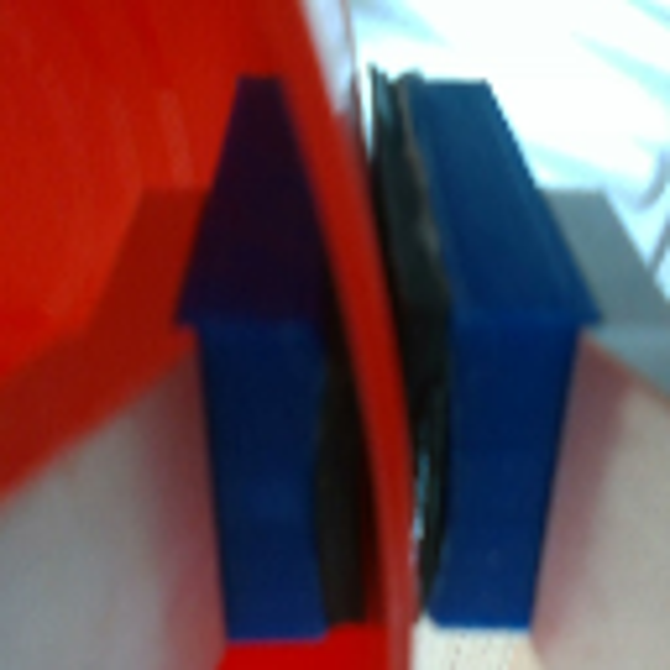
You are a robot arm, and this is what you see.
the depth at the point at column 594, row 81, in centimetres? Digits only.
23.8

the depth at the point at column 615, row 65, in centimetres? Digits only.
23.7

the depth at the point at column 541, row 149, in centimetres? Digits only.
24.3

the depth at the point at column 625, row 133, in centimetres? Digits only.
24.4

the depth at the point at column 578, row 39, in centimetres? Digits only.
23.4

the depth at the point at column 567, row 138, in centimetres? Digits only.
24.3

